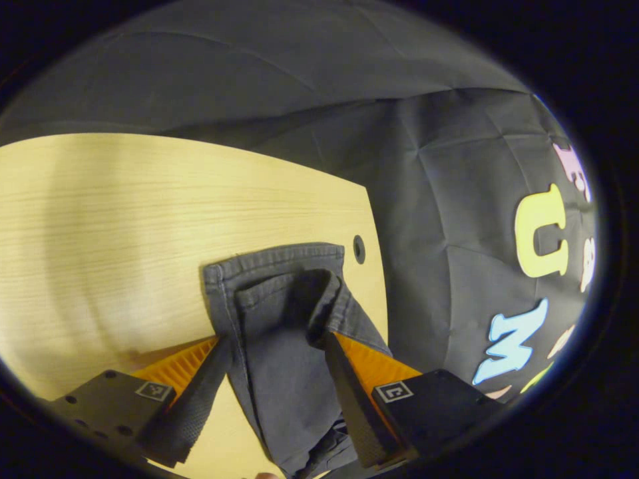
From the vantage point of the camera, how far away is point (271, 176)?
25.7 centimetres

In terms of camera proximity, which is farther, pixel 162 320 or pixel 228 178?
pixel 228 178

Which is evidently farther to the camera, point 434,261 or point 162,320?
point 434,261

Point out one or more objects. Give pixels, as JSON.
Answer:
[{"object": "pale wooden table", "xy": [86, 233]}]

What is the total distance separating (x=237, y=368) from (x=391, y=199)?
816mm

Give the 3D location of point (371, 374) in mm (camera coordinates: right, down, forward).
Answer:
(30, 75, 85)

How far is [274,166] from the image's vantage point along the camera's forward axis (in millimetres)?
269

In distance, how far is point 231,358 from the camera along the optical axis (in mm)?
135

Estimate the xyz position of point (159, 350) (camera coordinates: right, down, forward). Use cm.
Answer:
(-10.8, 9.1, 9.9)

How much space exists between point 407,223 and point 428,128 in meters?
0.493

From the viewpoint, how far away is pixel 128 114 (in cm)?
37.7

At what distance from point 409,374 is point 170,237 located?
187mm

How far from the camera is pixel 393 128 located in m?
0.802

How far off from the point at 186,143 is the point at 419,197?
79.2 cm

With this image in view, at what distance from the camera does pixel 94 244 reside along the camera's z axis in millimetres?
79

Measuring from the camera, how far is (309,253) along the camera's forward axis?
0.876ft

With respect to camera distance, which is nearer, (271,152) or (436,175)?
(436,175)

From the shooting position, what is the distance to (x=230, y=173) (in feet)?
0.654
